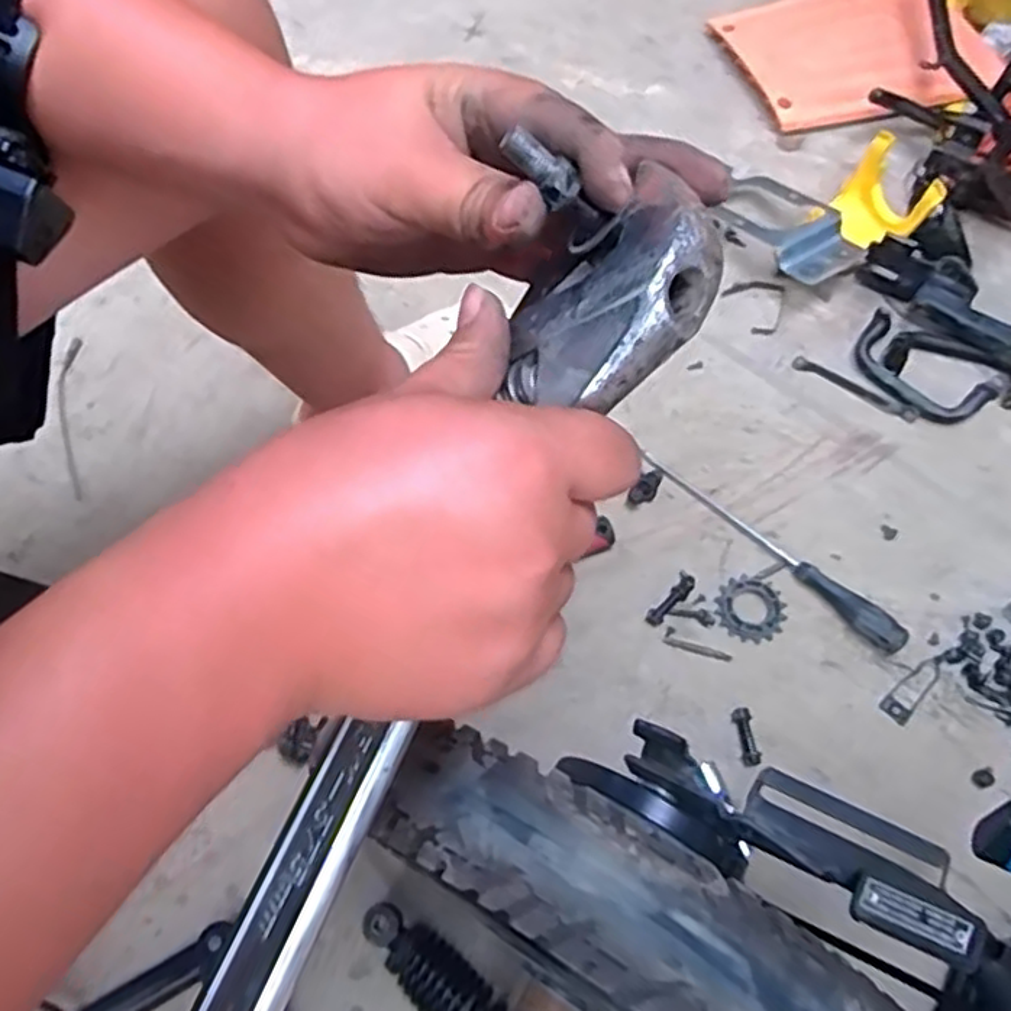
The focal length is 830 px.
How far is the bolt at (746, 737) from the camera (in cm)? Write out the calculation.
Edge pixels: (739, 707), (754, 767)
Real span: about 5.4 cm
Span in pixels = sqrt((754 - 739)^2 + (767 - 707)^2) = 62 px
Depth = focal length * real span / span in pixels = 830 * 5.4 / 62 = 72.3 cm
